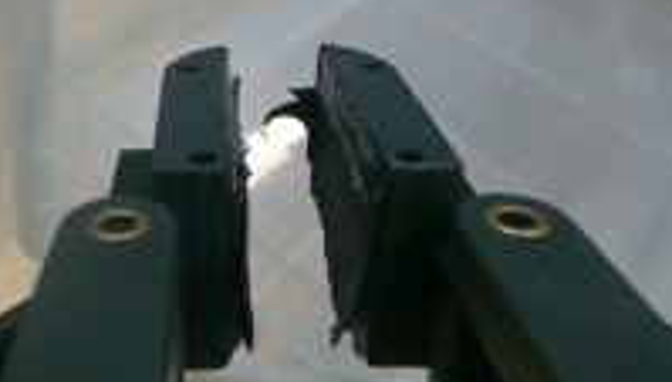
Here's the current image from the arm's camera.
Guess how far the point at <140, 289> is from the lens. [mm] 65
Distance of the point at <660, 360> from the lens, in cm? 6
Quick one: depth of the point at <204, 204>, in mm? 83
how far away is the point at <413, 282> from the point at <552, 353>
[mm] 28
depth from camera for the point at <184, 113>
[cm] 10
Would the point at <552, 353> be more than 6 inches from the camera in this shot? Nope.
